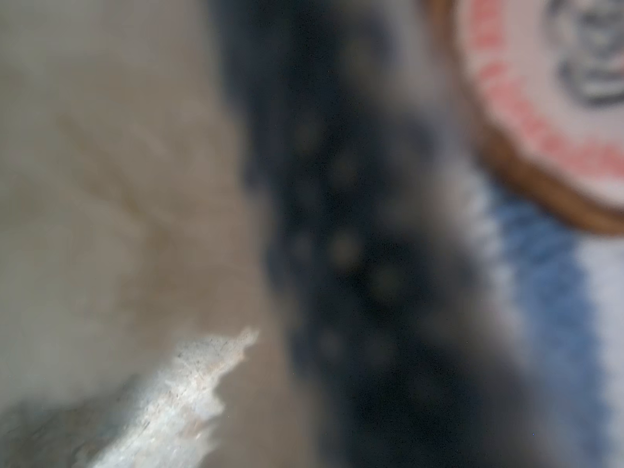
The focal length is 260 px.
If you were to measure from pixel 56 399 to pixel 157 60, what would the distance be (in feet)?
0.48

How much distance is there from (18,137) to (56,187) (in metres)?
0.02

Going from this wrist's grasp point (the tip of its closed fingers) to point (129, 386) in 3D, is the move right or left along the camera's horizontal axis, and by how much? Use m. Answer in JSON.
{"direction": "left", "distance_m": 0.071}

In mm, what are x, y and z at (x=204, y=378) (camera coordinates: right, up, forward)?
(-56, -70, 128)

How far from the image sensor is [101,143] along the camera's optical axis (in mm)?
108

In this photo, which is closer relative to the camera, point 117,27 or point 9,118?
point 9,118

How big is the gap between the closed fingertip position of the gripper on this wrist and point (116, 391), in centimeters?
7.5

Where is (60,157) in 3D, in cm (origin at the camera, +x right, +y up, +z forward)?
(-9.8, 2.8, 9.7)

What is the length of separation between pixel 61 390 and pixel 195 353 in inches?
2.03

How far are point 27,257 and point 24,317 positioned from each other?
2.0 centimetres

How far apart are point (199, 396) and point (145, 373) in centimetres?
3.0

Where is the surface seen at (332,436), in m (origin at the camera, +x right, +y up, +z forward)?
(0.011, -0.106, 0.140)

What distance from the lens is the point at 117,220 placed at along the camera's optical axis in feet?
0.36

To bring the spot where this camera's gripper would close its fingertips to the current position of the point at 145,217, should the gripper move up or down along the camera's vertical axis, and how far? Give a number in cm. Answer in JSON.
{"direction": "up", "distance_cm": 6.3}

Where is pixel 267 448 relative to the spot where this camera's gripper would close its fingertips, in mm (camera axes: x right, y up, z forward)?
(-18, -57, 50)

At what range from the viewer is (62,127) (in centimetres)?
9.9

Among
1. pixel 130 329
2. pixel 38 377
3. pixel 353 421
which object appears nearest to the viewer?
pixel 38 377

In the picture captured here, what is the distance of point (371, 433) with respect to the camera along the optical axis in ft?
0.42

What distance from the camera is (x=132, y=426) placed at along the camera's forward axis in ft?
0.34

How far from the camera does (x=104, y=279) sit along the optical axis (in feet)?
0.34

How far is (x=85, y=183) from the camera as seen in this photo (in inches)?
4.01

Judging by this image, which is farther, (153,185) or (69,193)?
(153,185)

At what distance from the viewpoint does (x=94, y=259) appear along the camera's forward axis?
3.96 inches

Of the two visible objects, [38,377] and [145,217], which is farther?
[145,217]

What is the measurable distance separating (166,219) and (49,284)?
0.05 m

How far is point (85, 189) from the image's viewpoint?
102 mm

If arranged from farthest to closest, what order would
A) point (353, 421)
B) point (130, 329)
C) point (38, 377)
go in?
point (353, 421)
point (130, 329)
point (38, 377)
